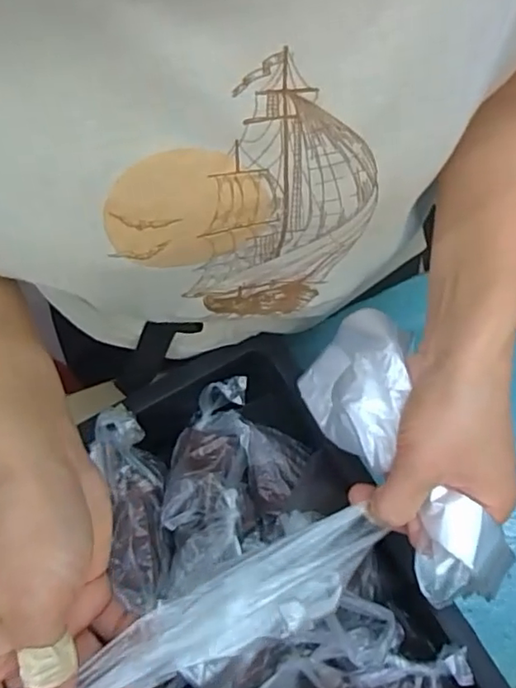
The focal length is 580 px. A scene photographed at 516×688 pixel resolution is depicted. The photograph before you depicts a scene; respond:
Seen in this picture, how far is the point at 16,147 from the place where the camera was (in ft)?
0.693

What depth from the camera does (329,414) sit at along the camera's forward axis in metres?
0.367

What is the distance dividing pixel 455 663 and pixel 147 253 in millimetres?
288

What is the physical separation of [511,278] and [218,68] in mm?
181

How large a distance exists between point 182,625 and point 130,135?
21.2 cm

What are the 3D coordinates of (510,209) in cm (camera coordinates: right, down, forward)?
(13.4, -7.1, 30.1)

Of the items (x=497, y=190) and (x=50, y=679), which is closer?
(x=50, y=679)

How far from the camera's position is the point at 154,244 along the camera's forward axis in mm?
256

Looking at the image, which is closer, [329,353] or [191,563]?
[329,353]

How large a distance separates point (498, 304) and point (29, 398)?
236 mm

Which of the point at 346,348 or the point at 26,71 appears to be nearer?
the point at 26,71

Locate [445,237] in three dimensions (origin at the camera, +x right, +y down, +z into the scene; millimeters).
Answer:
(108, -61, 328)

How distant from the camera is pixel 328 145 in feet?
0.739

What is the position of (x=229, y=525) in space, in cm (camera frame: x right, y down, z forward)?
(-2.0, 13.5, 43.2)

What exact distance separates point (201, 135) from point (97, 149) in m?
0.037

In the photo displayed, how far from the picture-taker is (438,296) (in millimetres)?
320

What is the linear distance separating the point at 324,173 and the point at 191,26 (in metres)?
0.076

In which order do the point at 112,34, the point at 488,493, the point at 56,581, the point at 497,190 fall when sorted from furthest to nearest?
the point at 497,190
the point at 488,493
the point at 56,581
the point at 112,34

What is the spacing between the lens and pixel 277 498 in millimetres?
451

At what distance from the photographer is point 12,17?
0.582 feet

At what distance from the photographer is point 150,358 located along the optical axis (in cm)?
47.2

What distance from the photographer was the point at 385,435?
11.96 inches

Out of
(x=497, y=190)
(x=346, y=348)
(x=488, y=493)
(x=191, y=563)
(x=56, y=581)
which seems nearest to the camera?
(x=56, y=581)
